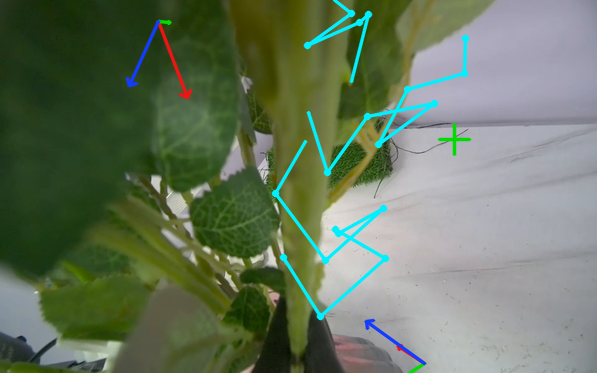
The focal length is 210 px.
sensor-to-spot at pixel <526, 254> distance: 248 millimetres
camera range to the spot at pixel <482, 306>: 242 millimetres
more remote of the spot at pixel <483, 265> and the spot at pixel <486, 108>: the spot at pixel <486, 108>
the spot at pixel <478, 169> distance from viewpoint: 338 millimetres
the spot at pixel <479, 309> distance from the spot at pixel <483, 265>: 51 millimetres
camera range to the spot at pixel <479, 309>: 242 millimetres
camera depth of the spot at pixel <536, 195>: 278 millimetres
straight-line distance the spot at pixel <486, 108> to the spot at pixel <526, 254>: 261 millimetres
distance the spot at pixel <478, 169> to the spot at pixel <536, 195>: 74 millimetres
